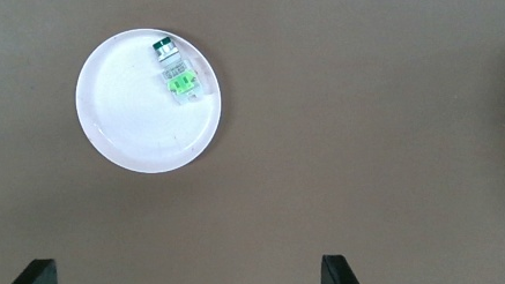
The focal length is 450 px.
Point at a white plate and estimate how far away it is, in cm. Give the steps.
Pixel: (133, 121)
Edges: (76, 101), (220, 101)
Size in the image = 220 − 76 = 144 px
Actual size ≈ 18.4 cm
Depth = focal length × actual size / size in the image = 450 × 18.4 / 144 = 57.5 cm
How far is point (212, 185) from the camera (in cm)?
59.2
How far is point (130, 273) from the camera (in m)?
0.623
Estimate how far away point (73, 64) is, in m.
0.576
